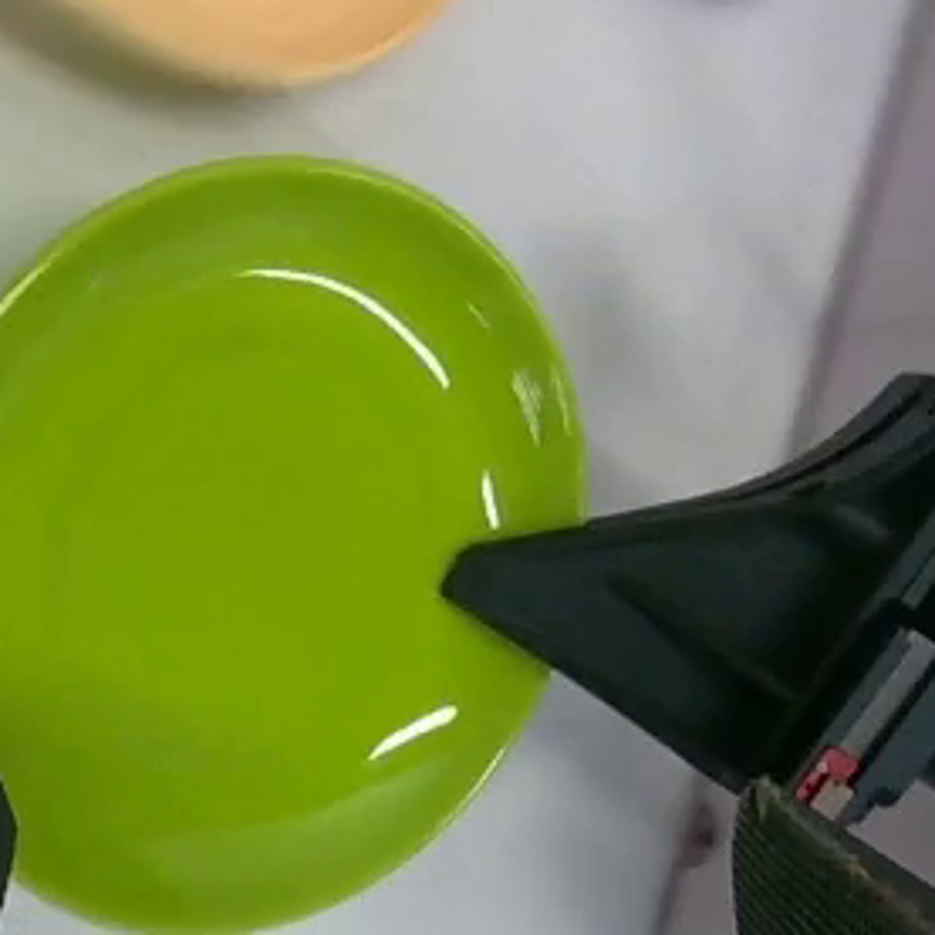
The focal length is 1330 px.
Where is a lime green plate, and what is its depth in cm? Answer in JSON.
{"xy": [207, 460], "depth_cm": 25.0}
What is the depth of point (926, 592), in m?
0.272
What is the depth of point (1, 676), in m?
0.229
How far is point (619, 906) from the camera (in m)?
0.505
